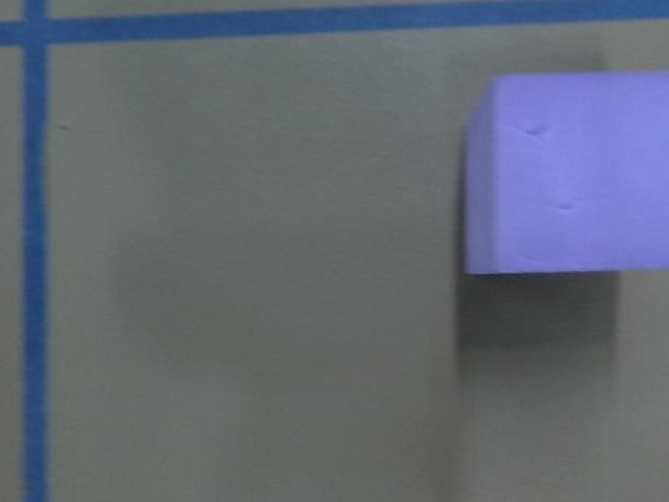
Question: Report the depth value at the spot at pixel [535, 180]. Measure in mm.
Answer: About 181 millimeters

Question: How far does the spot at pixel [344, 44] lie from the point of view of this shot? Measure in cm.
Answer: About 24.6 centimeters

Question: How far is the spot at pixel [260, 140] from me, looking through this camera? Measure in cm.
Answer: About 24.6 centimeters

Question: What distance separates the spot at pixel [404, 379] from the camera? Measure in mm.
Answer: About 240 millimeters

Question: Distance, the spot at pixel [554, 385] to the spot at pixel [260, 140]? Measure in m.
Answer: About 0.146 meters

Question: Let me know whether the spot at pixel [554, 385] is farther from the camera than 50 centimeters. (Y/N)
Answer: N

